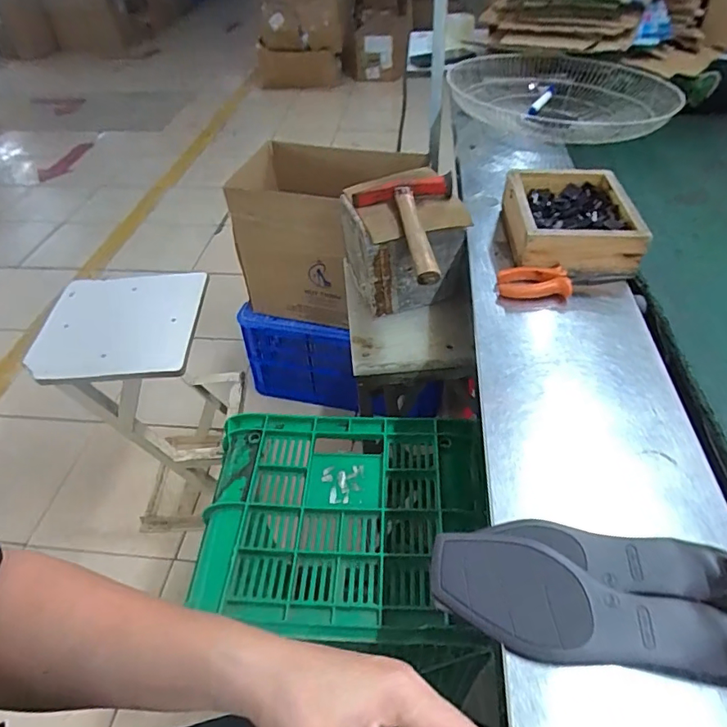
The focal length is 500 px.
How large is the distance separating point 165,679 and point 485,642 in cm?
40.1

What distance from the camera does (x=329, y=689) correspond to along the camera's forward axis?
23.7 cm

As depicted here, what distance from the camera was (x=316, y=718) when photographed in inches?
8.87

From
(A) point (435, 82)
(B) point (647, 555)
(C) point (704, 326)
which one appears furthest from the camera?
(A) point (435, 82)

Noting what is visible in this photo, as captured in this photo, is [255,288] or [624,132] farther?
[255,288]

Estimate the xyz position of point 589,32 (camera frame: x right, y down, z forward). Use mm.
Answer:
(513, -753, 1131)

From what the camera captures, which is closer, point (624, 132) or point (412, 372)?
point (412, 372)

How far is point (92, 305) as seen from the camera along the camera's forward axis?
3.523 ft

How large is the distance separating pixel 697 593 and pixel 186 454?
3.321ft

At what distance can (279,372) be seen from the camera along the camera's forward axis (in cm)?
158.2

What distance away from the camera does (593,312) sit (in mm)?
599

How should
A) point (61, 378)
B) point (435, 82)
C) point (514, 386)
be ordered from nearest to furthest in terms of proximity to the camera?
point (514, 386) → point (61, 378) → point (435, 82)

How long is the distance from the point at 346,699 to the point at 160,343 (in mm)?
850

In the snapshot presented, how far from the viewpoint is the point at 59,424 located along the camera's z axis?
5.479ft

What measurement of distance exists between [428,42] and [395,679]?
5.184ft

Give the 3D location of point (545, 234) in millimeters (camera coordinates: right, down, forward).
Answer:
(225, -159, 613)

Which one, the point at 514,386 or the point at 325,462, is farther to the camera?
the point at 325,462

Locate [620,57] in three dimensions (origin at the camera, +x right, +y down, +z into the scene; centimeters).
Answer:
(58.1, -69.0, 112.2)

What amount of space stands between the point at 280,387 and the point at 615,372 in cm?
120.1

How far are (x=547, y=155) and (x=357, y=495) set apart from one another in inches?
27.67

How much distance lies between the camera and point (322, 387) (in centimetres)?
152.9

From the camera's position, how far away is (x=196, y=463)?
1.147 m

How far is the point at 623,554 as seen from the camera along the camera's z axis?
0.380 meters
